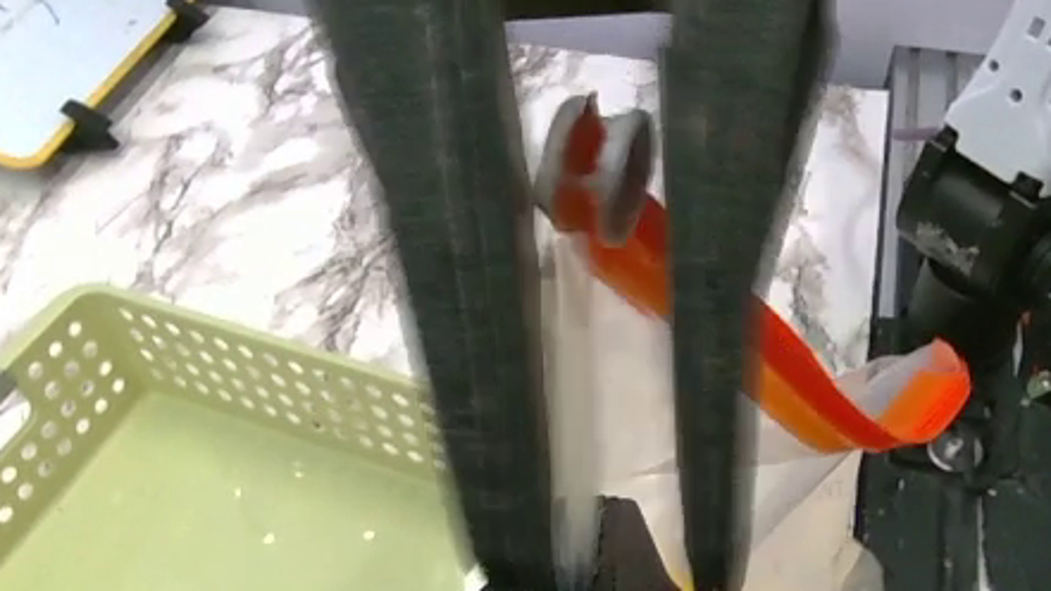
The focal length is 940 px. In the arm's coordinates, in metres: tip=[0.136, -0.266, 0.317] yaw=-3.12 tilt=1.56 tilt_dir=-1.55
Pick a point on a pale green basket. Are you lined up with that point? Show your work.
Pale green basket: at (215, 496)
Going straight down, the gripper lands at: (590, 519)
Gap right in the picture ≈ -0.219 m
Gap up in the picture ≈ 0.199 m
Picture right, in the arm's axes = (cos(yaw), sin(yaw)) = (cos(-3.12), sin(-3.12)) = (-1.000, -0.022)
Picture up, in the arm's axes = (-sin(yaw), cos(yaw)) = (0.022, -1.000)
Move = gap right × picture right + gap up × picture up = -0.219 × (-1.000, -0.022) + 0.199 × (0.022, -1.000) = (0.223, -0.194) m
New position = tip + move = (0.136, -0.266) + (0.223, -0.194) = (0.359, -0.460) m
Length of the move = √(0.223² + (-0.194)²) = 0.296 m
Lined up (within 0.02 m)? 0.296 ≥ 0.02, so no
